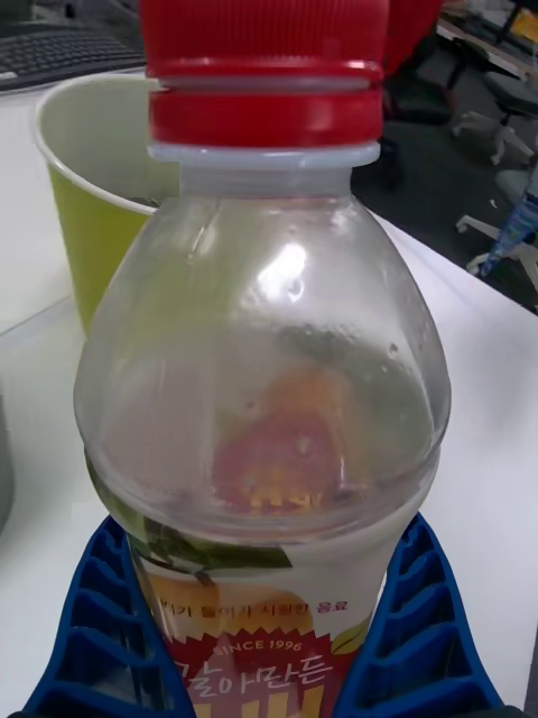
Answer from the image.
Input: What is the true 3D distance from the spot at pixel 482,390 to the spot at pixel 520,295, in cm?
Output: 202.6 centimeters
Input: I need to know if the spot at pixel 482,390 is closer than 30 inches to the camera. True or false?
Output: true
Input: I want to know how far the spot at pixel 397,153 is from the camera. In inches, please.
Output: 116.2 inches
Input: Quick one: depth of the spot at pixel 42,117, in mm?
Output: 316 millimeters
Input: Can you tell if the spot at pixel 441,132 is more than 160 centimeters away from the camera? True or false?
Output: true
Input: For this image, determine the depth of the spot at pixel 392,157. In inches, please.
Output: 113.6 inches
